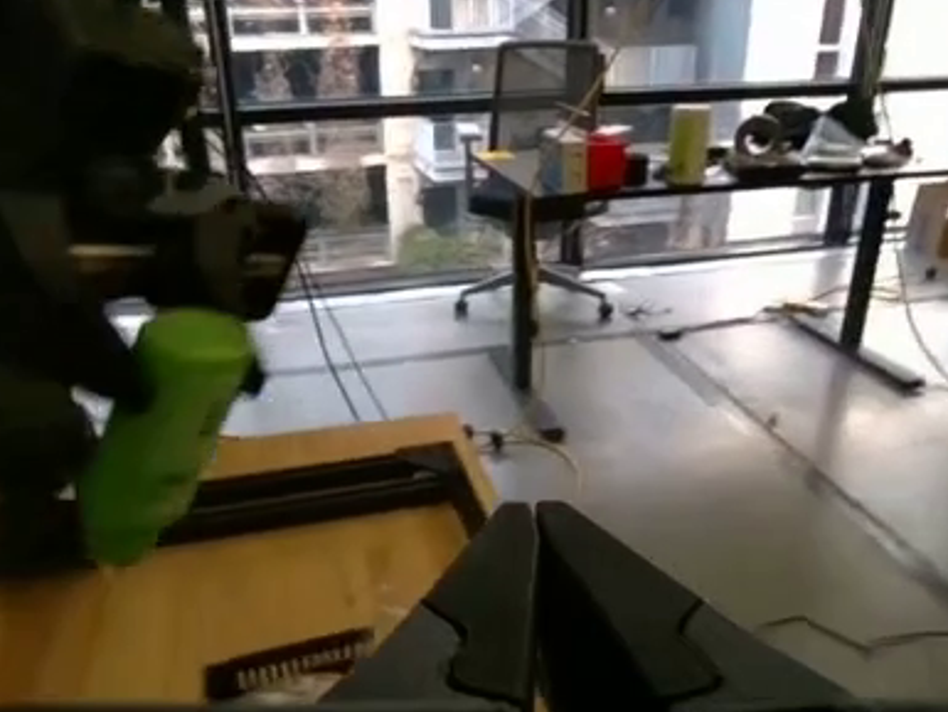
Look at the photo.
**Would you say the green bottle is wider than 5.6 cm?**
No.

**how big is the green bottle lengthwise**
Around 9.8 cm long.

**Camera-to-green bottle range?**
About 25.5 cm.

